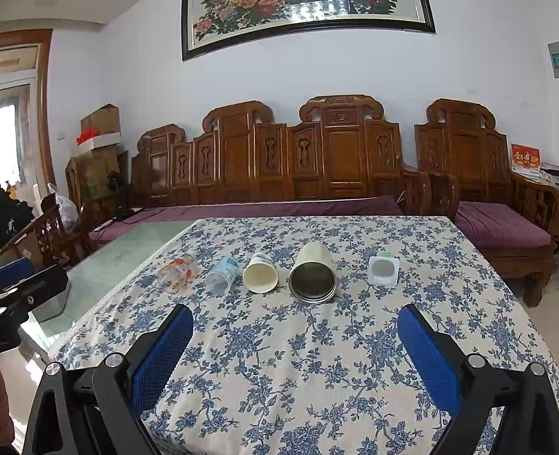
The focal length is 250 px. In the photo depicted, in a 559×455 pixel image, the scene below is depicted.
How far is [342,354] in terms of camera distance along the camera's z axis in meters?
0.34

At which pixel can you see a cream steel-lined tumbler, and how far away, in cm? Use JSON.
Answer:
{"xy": [313, 272], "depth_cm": 48.3}

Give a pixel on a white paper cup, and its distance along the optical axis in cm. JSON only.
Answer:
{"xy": [260, 273], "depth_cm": 51.6}

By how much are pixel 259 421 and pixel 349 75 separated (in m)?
1.71

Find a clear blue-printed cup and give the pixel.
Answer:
(222,275)

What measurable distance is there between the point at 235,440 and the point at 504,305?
1.746 feet

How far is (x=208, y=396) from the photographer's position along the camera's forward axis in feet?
0.95

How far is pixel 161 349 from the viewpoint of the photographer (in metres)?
0.08

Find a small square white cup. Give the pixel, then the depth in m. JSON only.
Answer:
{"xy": [384, 269], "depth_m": 0.482}

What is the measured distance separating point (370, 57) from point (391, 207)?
3.237 feet

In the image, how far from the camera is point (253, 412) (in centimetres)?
26.5

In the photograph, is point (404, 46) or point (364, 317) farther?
point (404, 46)

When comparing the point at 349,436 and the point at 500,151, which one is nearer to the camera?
the point at 349,436

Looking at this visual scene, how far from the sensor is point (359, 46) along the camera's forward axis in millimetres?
1259

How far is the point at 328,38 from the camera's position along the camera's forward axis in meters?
1.29

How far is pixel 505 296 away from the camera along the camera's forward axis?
1.176 ft

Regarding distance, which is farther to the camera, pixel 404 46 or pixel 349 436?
pixel 404 46

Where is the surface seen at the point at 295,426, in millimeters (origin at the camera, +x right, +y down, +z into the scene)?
(16, 244, 239)

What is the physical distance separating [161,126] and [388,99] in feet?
5.67

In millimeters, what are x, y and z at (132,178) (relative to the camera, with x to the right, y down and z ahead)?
(-1328, -443, 1964)

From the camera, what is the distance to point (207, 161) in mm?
1723
